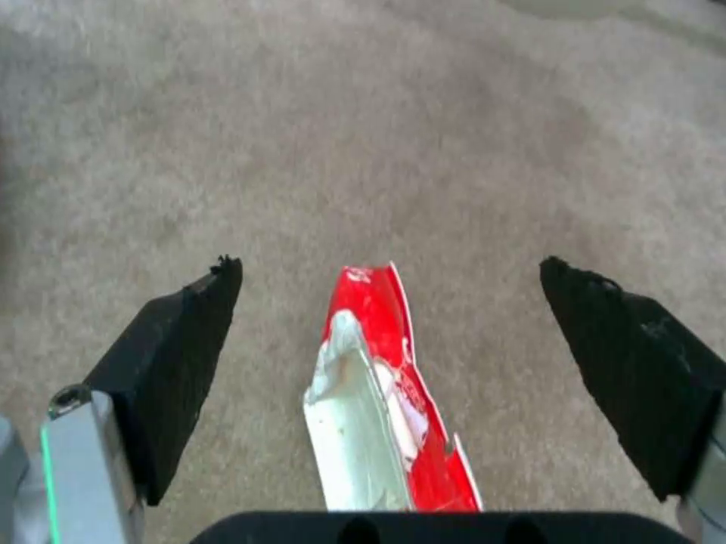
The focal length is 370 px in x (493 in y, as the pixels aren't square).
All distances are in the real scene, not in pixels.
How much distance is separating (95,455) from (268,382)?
200mm

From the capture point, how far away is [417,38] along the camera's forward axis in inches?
17.24

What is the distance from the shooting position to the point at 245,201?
1.020 ft

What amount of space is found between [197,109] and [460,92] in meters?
0.274

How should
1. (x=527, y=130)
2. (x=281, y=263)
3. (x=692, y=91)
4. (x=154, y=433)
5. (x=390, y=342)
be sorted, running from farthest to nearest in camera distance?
(x=692, y=91)
(x=527, y=130)
(x=281, y=263)
(x=390, y=342)
(x=154, y=433)

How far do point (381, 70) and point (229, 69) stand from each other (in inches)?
6.26

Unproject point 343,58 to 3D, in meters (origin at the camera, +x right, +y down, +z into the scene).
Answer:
(-0.023, -0.177, 0.401)

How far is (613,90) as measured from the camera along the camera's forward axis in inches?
18.21

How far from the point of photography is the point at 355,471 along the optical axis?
22.7cm

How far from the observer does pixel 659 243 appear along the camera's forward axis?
1.216 feet

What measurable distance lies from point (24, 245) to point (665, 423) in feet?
1.202

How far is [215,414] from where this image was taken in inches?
9.55

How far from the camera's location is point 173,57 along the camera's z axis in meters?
0.360

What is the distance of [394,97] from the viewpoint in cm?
39.0

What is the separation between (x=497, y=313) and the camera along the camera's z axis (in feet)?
1.010

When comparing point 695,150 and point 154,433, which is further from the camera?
point 695,150

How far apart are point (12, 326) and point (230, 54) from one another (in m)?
0.255

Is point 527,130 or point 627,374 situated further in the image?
point 527,130

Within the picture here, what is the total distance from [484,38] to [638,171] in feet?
0.701

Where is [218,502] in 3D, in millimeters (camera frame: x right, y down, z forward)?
(-89, 105, 224)

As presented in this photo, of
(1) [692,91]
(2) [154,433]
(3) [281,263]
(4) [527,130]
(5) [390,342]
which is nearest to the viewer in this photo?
(2) [154,433]

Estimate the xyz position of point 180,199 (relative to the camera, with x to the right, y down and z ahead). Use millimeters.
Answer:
(-152, -46, 302)
